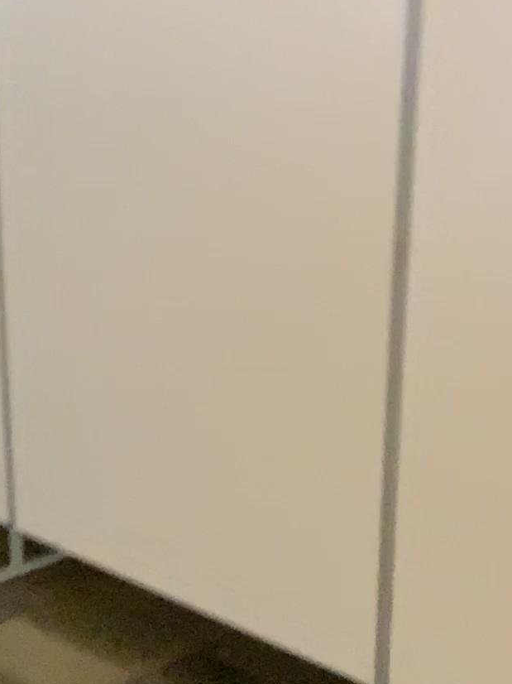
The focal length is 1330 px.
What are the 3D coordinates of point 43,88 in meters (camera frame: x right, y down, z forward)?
(-0.49, -0.59, 3.07)

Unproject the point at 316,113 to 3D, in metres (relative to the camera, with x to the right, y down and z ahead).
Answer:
(0.11, -0.43, 2.54)

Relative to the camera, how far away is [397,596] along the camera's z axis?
2.61 m

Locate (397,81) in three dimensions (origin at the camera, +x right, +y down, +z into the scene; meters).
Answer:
(0.25, -0.46, 2.41)

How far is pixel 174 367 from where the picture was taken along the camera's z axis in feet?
9.62

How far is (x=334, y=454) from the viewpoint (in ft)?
8.72

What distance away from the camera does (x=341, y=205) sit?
254cm

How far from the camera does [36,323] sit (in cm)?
325

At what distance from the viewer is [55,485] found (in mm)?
3320

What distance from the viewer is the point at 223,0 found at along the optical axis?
8.67 ft

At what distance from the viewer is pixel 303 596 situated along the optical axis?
9.17ft

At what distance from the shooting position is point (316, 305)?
103 inches
